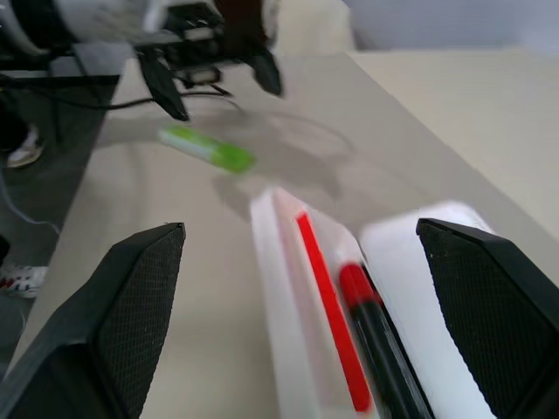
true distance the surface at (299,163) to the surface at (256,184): 5.5 cm
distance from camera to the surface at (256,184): 31.8 cm
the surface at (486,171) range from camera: 34.2 cm
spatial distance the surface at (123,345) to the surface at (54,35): 33.8 cm
